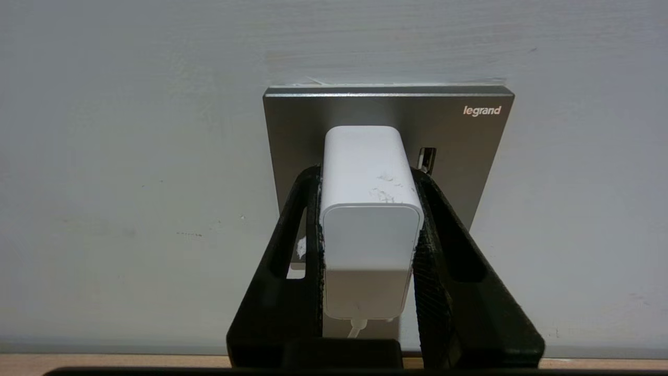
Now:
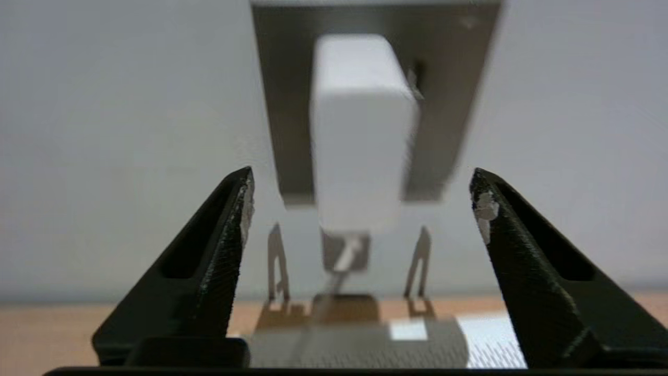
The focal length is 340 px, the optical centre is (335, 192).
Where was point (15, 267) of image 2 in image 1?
[22, 314]
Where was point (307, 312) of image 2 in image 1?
hidden
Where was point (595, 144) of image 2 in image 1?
[622, 213]
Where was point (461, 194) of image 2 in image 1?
hidden
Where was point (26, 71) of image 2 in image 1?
[44, 137]
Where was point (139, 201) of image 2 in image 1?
[148, 257]
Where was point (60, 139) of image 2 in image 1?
[72, 199]
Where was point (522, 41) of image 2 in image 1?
[545, 117]
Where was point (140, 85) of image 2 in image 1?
[153, 152]
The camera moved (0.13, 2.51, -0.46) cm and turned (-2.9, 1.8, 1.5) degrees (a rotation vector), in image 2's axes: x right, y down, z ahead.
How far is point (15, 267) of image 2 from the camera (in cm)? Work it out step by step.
Match in image 1: (22, 314)
Lens distortion: small
Without the rotation = (22, 314) rotated by (2.9, -1.8, -1.5) degrees = (11, 307)
Parallax in y = 307 − 267 = 40 px
Pixels from centre = 307 − 192 = 115 px
Depth = (focal length × move down − pixels from centre × move ahead) ÷ parallax = (340 × 2.51 − 115 × (-0.46)) ÷ 40 = (853.4 − (-52.9)) ÷ 40 = 906.3 ÷ 40 = 22.7 cm
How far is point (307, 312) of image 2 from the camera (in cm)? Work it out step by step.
Match in image 1: hidden, so can't triangulate
Estimated depth ≈ 26.7 cm
